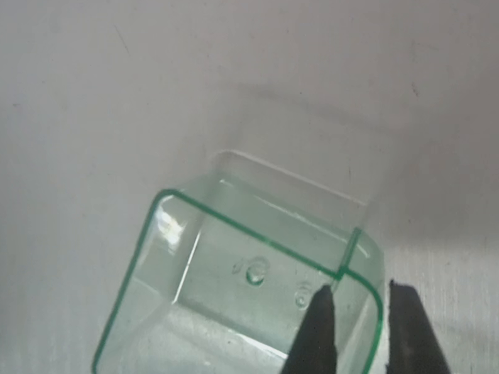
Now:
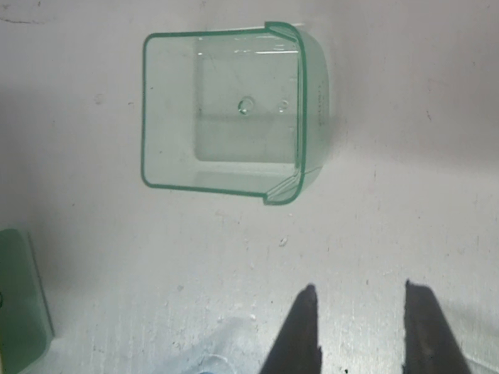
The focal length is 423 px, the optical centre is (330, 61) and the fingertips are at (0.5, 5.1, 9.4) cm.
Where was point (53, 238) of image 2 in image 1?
out of view
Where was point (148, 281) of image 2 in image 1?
[67, 330]
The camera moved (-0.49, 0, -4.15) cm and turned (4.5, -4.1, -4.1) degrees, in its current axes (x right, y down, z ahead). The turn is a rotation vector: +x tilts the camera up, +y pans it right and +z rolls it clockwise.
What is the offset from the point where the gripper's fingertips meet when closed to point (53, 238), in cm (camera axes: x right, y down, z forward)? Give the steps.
Match in image 1: out of view, so can't triangulate
Estimated depth: about 18.6 cm
Right of the camera: about -12.3 cm
Down from the camera: about 7.3 cm
From the fingertips = (right, down, depth) - fingertips = (-12.3, 7.3, 18.6) - (0.5, 5.1, 9.4) = (-12.8, 2.2, 9.2) cm
Between the fingers? no
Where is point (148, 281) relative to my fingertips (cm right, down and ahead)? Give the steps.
Match in image 1: (67, 330)
Lens distortion: small
Corrected for the turn = (67, 330) rotated by (-4.5, 4.1, 4.1) degrees = (75, 347)
Shift in x = 75 - 148 = -73 px
Pixels from centre = 75 - 330 = -255 px
Depth = (focal length * move right - pixels from centre * move ahead) / shift = (423 * (-0.49) - (-255) * (-4.15)) / (-73) = (-207.27 - 1058.25) / (-73) = -1265.52 / (-73) = 17.3 cm
Right of the camera: about -7.6 cm
Down from the camera: about 8.5 cm
From the fingertips = (right, down, depth) - fingertips = (-7.6, 8.5, 17.3) - (0.5, 5.1, 9.4) = (-8.1, 3.4, 7.9) cm
Between the fingers? no
